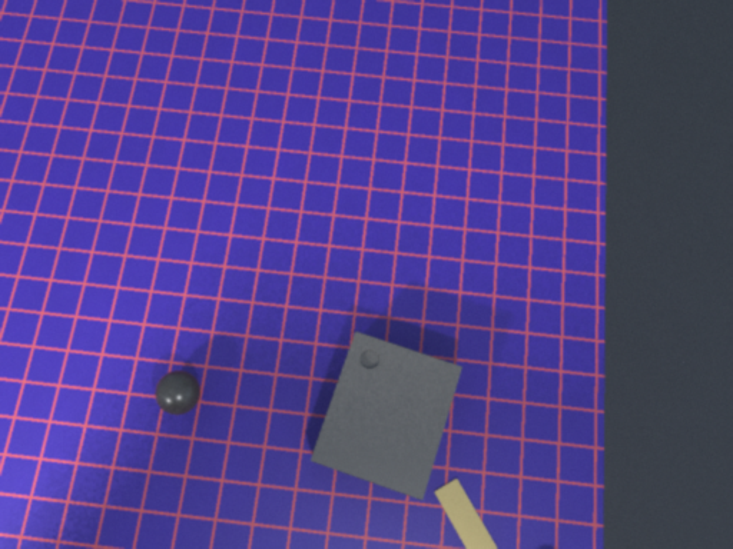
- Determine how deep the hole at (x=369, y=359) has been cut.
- about 0.6cm
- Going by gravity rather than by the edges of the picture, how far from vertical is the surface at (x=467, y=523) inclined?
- about 90 deg
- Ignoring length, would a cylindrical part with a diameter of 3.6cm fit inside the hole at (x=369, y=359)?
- no
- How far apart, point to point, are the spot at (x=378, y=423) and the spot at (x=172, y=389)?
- about 26.0cm
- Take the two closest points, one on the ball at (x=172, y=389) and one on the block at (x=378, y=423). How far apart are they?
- about 16.4cm
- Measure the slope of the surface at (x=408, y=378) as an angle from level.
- about 0 deg
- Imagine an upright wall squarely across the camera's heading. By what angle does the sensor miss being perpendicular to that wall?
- about 17 deg
